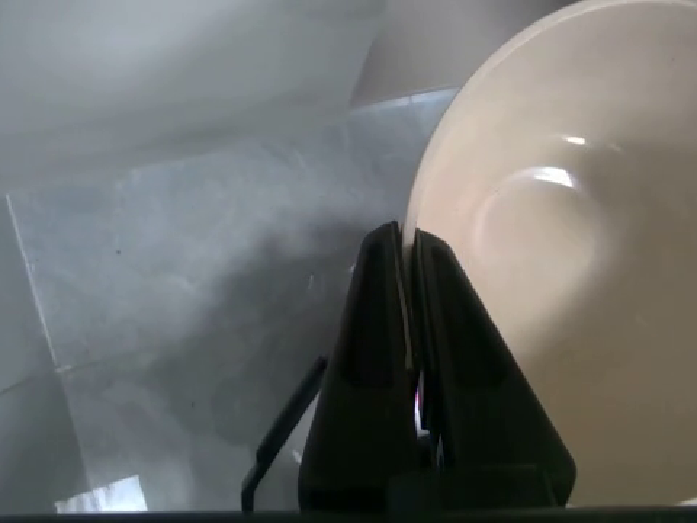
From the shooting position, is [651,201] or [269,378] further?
[269,378]

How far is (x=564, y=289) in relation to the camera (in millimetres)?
168

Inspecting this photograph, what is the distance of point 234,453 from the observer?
2.271 feet

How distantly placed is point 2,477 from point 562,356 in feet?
1.939

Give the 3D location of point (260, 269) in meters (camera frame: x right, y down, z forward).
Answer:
(-0.124, 0.011, 0.685)

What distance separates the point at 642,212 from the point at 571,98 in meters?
0.050

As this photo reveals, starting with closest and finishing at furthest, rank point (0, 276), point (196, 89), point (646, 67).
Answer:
point (646, 67) < point (196, 89) < point (0, 276)

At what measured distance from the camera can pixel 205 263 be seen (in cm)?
67.3

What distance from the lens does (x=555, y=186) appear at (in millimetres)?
167

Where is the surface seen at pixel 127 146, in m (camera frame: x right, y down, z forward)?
(-0.216, -0.113, 0.475)

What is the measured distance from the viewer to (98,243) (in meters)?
0.650

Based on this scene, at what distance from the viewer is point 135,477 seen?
0.677 meters

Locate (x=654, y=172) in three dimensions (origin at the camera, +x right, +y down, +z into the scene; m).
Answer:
(0.104, -0.031, 0.156)

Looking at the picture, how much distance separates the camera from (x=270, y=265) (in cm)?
68.7

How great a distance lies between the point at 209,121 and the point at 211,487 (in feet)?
1.705

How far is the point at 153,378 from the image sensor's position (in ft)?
2.204

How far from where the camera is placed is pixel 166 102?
0.386 metres

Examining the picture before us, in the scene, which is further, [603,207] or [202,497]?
[202,497]

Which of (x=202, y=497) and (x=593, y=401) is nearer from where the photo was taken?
(x=593, y=401)

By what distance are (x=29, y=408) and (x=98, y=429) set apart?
107 mm

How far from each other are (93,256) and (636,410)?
666 mm

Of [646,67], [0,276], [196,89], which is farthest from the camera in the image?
[0,276]

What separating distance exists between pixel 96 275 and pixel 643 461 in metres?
0.670
